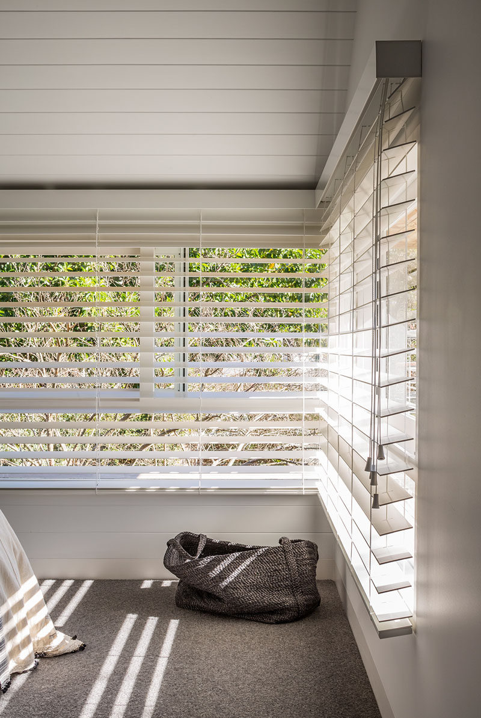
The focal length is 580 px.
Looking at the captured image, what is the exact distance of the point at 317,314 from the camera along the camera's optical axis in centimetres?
321

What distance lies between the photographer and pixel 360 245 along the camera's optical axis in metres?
2.00

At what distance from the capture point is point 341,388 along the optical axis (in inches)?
93.5

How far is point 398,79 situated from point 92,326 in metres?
3.19

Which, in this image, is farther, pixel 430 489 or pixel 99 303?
pixel 99 303

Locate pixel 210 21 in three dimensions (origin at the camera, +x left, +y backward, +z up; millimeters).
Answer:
(115, -2205, 1282)

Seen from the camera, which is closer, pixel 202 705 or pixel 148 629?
pixel 202 705

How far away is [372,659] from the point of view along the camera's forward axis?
81.8 inches

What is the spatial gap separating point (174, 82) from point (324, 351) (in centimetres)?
136

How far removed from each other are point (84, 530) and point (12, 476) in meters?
0.49

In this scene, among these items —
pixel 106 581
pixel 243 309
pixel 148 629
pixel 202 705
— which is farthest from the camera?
pixel 243 309

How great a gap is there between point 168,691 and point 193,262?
202 centimetres

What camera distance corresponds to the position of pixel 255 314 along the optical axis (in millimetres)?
4047

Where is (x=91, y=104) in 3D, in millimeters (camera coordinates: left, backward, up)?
(665, -2586, 1134)

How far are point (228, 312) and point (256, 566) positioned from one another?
6.39ft

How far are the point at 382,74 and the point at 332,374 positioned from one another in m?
1.51

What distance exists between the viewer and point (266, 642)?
2434 mm

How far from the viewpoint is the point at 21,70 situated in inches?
95.3

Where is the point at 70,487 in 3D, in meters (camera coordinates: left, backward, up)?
(0.91, -3.12, -0.69)

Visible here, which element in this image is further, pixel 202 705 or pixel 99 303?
pixel 99 303

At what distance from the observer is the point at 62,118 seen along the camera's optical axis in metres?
2.68

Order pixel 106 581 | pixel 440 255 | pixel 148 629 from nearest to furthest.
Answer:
1. pixel 440 255
2. pixel 148 629
3. pixel 106 581

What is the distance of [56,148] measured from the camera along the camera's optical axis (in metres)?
2.86
